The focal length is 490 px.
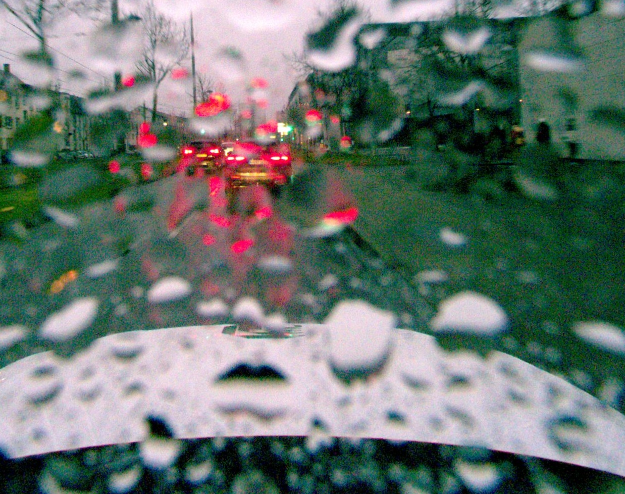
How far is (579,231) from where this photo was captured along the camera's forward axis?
7.43 metres

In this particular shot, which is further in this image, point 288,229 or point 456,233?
point 288,229

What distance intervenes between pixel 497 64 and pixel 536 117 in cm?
911

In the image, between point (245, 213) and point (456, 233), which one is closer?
point (456, 233)

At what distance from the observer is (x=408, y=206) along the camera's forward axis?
34.3 feet

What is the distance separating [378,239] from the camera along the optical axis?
744 centimetres

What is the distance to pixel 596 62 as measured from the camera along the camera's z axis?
18368 millimetres

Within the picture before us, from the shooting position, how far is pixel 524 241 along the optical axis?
6.92 m

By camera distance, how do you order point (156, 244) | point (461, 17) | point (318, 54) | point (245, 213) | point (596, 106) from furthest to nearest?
point (318, 54)
point (596, 106)
point (461, 17)
point (245, 213)
point (156, 244)

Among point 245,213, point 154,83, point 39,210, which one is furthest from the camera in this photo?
point 154,83

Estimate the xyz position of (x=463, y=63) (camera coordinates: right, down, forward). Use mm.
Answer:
(9512, -11519, 30855)

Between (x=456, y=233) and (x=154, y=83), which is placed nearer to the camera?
(x=456, y=233)

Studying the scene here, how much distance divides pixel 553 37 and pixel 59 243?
835 inches

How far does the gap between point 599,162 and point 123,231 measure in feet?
57.2

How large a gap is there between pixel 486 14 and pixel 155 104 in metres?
17.7

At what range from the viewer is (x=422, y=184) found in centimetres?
1437

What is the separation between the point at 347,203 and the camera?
11.3 metres

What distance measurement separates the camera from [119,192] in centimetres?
1418

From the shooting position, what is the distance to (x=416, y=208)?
1016 cm

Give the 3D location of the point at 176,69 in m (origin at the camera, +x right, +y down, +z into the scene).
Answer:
(-7.57, -9.54, 25.15)

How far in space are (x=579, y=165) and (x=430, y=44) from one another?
1656 centimetres

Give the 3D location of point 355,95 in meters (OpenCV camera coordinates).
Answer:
(2.66, -9.62, 30.95)

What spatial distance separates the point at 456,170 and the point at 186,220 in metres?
7.55
